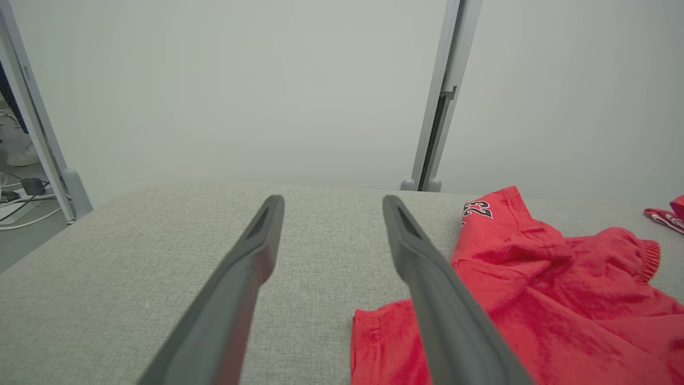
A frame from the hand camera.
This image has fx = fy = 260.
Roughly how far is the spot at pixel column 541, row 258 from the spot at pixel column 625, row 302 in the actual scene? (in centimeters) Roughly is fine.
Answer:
7 cm.
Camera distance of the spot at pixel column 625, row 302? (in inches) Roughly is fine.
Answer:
8 in.
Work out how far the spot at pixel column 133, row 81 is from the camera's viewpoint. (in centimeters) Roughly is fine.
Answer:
68 cm.
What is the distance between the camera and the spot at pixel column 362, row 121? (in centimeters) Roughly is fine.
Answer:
73 cm.
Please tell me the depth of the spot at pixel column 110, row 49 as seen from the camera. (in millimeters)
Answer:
640 mm.
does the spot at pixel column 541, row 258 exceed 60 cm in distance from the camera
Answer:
No.
